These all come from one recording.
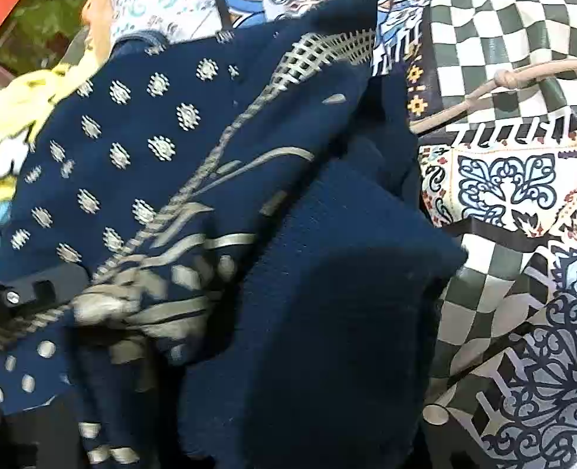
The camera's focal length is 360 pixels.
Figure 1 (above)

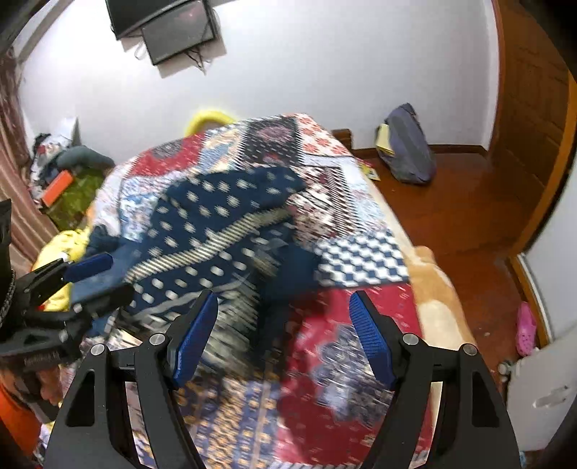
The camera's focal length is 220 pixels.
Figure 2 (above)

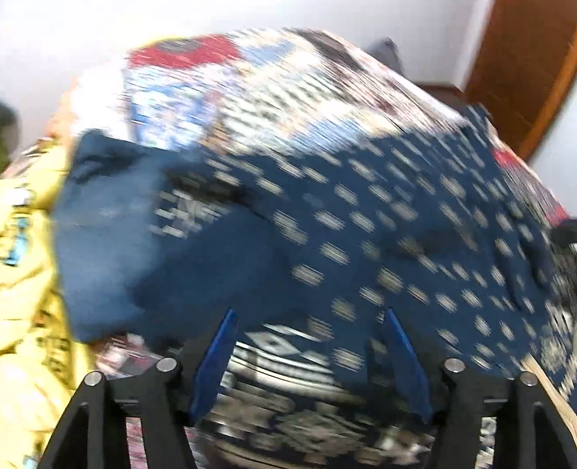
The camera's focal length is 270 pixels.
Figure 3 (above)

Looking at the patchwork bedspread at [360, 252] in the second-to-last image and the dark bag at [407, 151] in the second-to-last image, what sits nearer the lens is the patchwork bedspread.
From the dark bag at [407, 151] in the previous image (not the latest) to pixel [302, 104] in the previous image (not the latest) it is 654 millimetres.
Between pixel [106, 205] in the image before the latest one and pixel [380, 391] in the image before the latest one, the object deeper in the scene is pixel [106, 205] in the image before the latest one.
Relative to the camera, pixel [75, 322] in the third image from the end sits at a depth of 60 millimetres.
